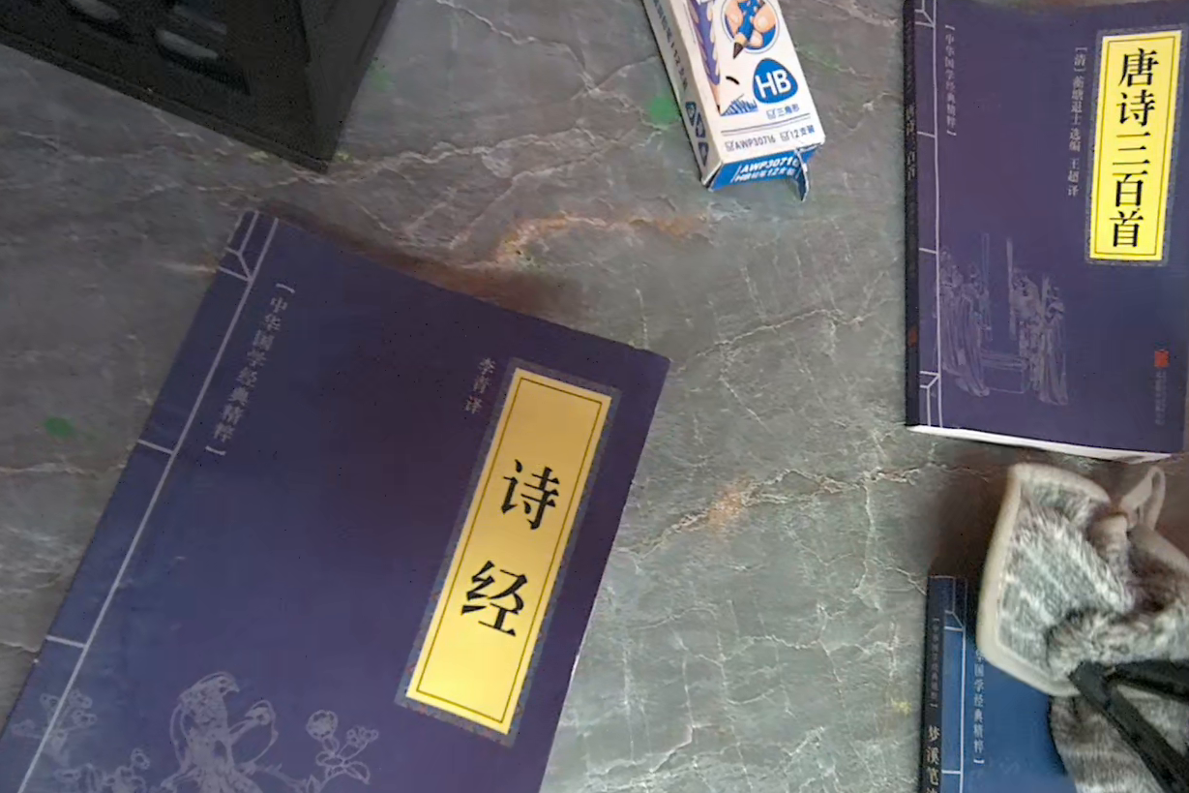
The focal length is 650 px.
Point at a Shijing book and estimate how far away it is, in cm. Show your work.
Position in the image: (295, 612)
Opposite edges: (74, 580), (550, 749)
Span in pixels = √((550 − 74)² + (749 − 580)²) = 505 px
Physical span ≈ 12.6 cm
Depth = focal length × physical span ÷ span in pixels = 650 × 12.6 ÷ 505 = 16.2 cm
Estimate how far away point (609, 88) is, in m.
0.241
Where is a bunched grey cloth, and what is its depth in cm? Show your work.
Position in the image: (1098, 591)
Opposite edges: (1066, 773), (1144, 469)
Span in pixels = √((1144 − 1066)² + (773 − 469)²) = 314 px
Physical span ≈ 12.2 cm
Depth = focal length × physical span ÷ span in pixels = 650 × 12.2 ÷ 314 = 25.3 cm
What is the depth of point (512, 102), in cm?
22.8
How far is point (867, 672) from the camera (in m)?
0.249
